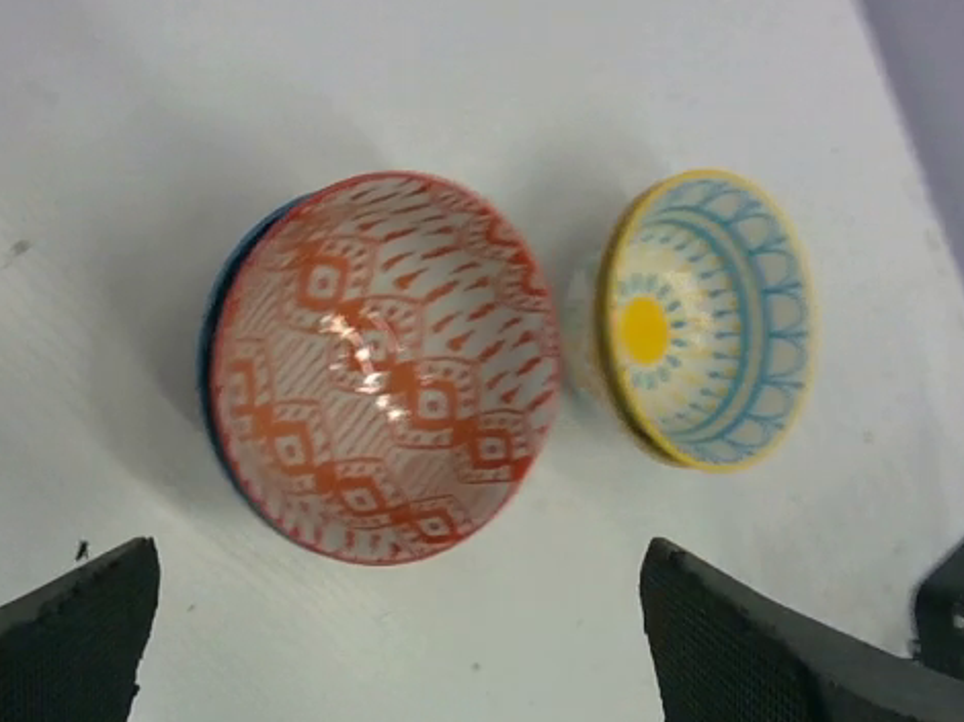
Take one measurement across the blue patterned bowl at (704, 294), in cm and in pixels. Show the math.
True size ≈ 12.0 cm
Opposite edges: (705, 171), (705, 468)
Size in pixels = 468 − 171 = 297 px
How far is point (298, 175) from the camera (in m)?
0.29
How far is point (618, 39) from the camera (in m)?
0.38
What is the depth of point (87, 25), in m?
0.25
